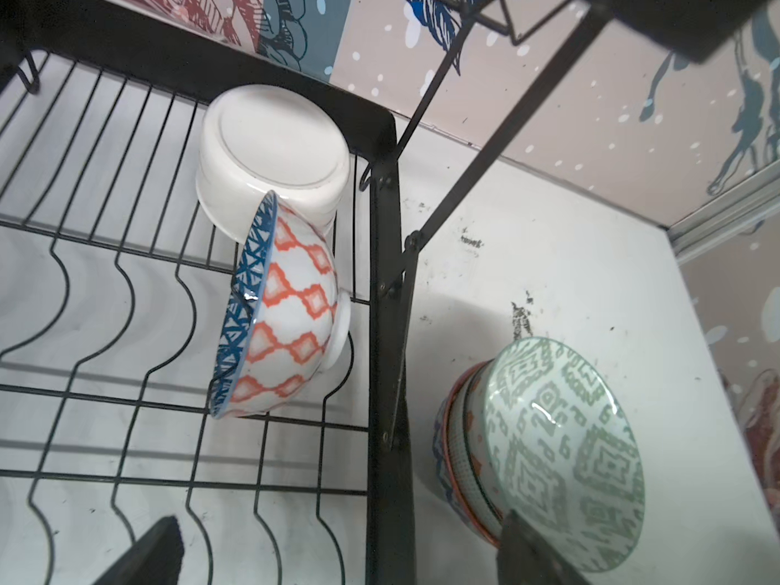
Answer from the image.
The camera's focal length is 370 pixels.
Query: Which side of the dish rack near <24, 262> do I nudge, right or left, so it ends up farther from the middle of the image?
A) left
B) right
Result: B
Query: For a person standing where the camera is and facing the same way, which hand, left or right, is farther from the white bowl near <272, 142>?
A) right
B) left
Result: A
